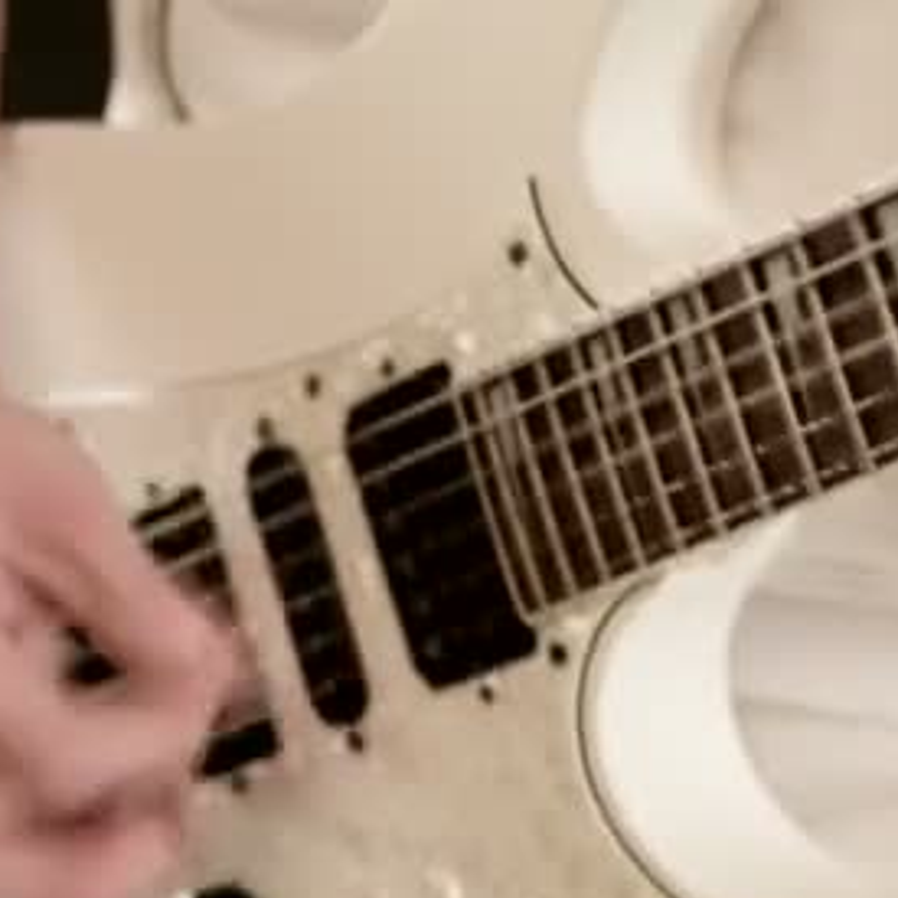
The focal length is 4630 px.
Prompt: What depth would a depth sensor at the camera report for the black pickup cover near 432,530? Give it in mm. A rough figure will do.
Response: About 1069 mm

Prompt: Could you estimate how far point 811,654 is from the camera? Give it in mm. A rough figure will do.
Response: About 1073 mm

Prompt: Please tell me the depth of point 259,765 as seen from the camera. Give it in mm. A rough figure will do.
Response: About 1110 mm

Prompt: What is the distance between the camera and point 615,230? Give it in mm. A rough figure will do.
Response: About 1030 mm

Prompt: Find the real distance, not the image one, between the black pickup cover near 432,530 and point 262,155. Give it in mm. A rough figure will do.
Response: About 107 mm

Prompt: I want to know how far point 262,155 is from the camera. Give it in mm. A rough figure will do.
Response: About 1110 mm

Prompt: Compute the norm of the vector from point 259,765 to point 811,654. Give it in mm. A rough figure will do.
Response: About 137 mm

